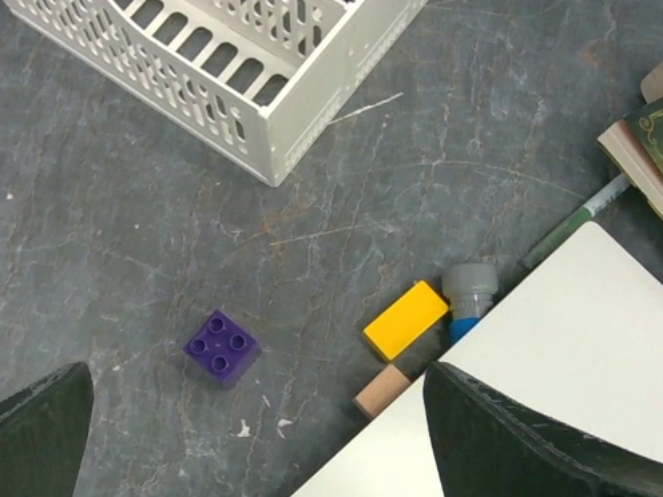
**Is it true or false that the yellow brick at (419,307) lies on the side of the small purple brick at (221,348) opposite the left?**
true

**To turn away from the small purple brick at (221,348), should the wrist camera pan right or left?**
right

